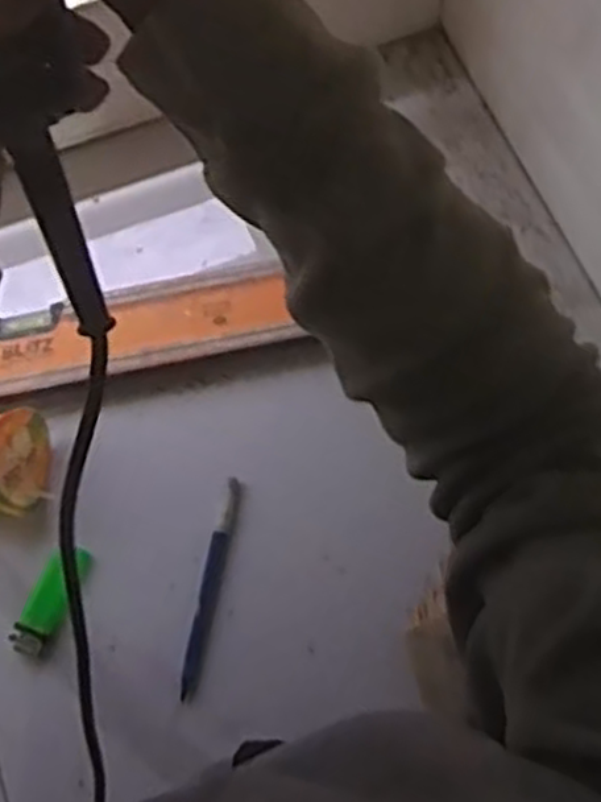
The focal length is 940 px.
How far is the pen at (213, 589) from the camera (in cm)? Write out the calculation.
Opposite edges: (236, 477), (182, 702)
Physical span across the view ≈ 15.7 cm
Span in pixels = √((236 − 182)² + (702 − 477)²) = 231 px
Depth = focal length × physical span ÷ span in pixels = 940 × 15.7 ÷ 231 = 63.9 cm
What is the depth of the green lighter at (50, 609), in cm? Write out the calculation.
Opposite edges: (78, 548), (22, 654)
Physical span across the view ≈ 8.2 cm
Span in pixels = √((78 − 22)² + (654 − 548)²) = 120 px
Depth = focal length × physical span ÷ span in pixels = 940 × 8.2 ÷ 120 = 64.2 cm
